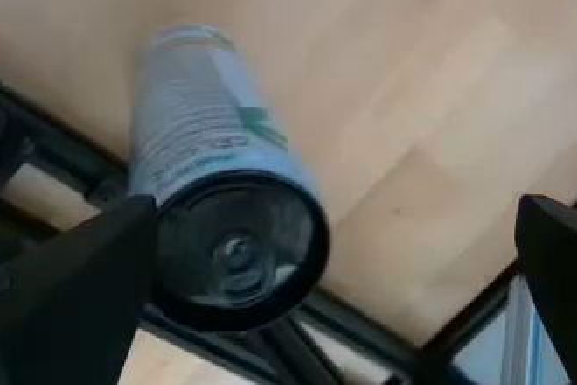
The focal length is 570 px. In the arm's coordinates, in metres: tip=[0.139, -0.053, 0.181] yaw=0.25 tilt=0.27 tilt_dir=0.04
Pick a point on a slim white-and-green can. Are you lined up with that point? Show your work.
Slim white-and-green can: pixel (214, 177)
Where the gripper would land: (198, 10)
Gap right in the image ≈ -0.017 m (measured in the arm's xy plane; from this camera angle, the point appears right of the landing spot)
Gap up in the image ≈ -0.009 m
Image right, in the arm's axes = (cos(yaw), sin(yaw)) = (cos(0.25), sin(0.25)) = (0.969, 0.247)
Image up, in the arm's axes = (-sin(yaw), cos(yaw)) = (-0.247, 0.969)
Move = gap right × image right + gap up × image up = -0.017 × (0.969, 0.247) + (-0.009) × (-0.247, 0.969) = (-0.014, -0.013) m
New position = tip + move = (0.139, -0.053) + (-0.014, -0.013) = (0.125, -0.066) m
Distance to move = √((-0.014)² + (-0.013)²) = 0.019 m
Lined up (within 0.02 m)? 0.019 < 0.02, so yes
